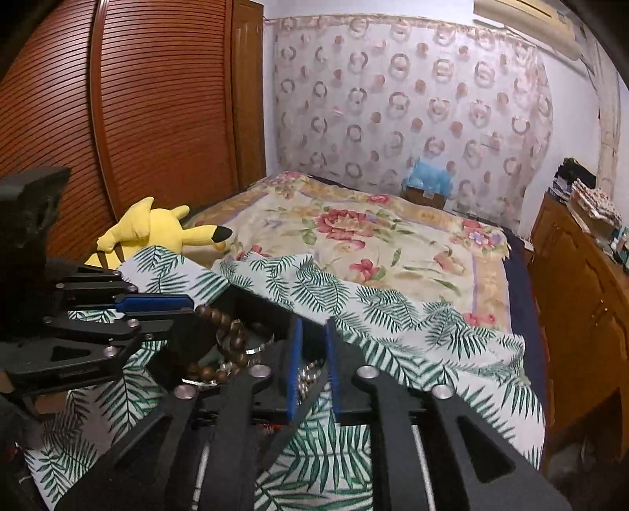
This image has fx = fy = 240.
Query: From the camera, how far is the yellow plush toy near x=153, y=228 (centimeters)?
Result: about 60.4 cm
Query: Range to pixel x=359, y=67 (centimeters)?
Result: about 137.7 cm
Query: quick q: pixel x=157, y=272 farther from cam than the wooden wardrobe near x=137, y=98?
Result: nope
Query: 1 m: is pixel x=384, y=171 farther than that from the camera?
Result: yep
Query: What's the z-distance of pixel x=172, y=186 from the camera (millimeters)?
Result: about 929 mm
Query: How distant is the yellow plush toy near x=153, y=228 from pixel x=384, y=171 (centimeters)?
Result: about 173.3 cm
